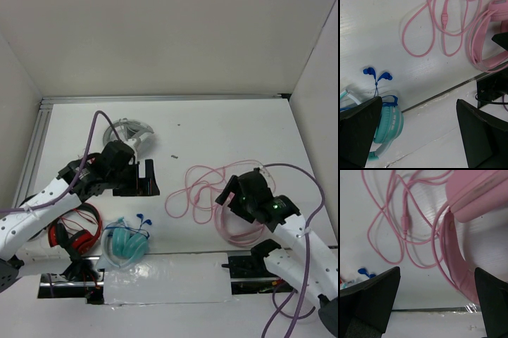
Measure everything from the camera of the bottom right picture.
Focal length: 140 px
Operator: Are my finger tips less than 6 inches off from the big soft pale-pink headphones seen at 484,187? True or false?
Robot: True
